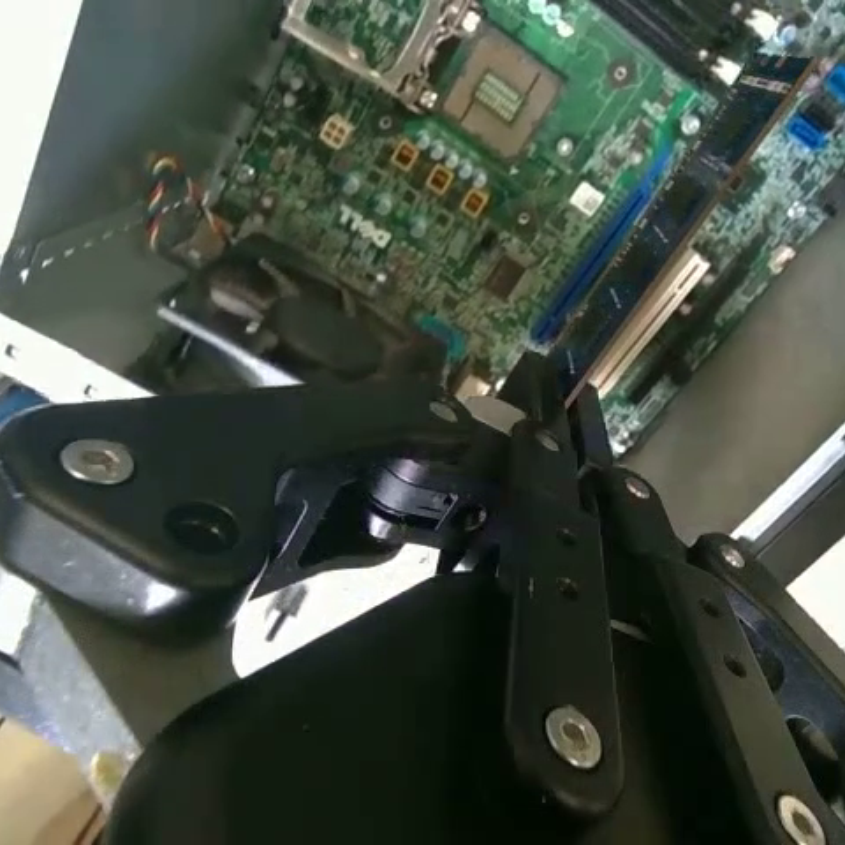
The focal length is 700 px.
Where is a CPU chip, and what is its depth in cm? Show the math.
Pixel: (506, 88)
Endpoints: (472, 132), (528, 53)
Span in pixels = sqrt((528 - 472)^2 + (132 - 53)^2) = 97 px
Actual span ≈ 4.1 cm
Depth = focal length * actual span / span in pixels = 700 * 4.1 / 97 = 29.6 cm
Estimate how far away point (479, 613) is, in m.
0.083
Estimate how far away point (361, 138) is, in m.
0.316
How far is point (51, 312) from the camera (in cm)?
21.5
